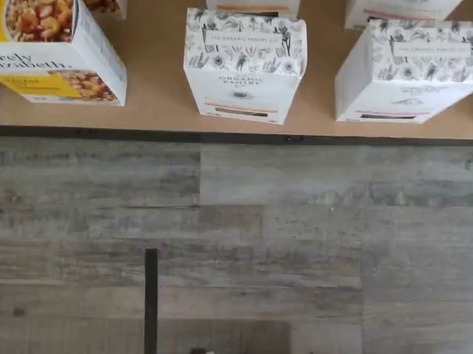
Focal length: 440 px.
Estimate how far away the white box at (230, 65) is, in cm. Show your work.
Physical size: about 12.1 cm
Edges: (184, 60), (303, 73)
Size in pixels = sqrt((303 - 184)^2 + (73 - 60)^2) = 120 px
Distance from the camera = focal length * physical size / size in pixels = 440 * 12.1 / 120 = 44.4 cm
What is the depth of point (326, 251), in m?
0.680
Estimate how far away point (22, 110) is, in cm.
63.2
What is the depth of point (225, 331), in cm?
66.8
